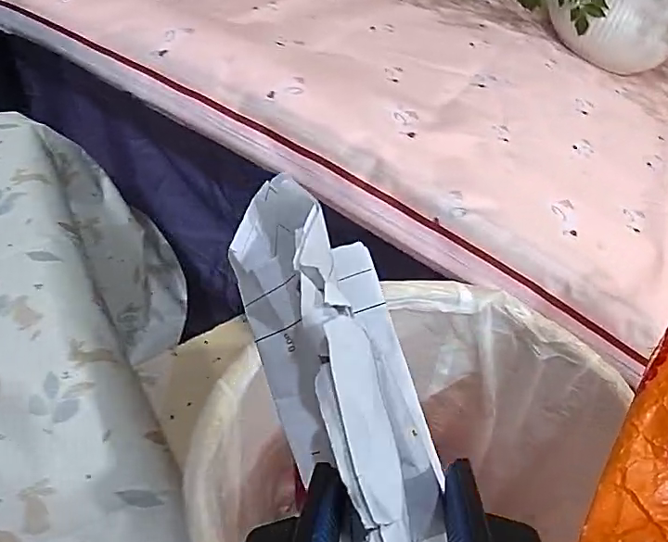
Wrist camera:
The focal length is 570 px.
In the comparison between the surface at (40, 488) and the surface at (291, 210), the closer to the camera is the surface at (291, 210).
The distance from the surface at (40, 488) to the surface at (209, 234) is 530 mm.
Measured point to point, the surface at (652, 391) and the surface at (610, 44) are 533 mm apart.
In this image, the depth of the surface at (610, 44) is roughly 547 mm.
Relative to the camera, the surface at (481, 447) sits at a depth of 377 mm.
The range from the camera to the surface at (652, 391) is 152 mm.
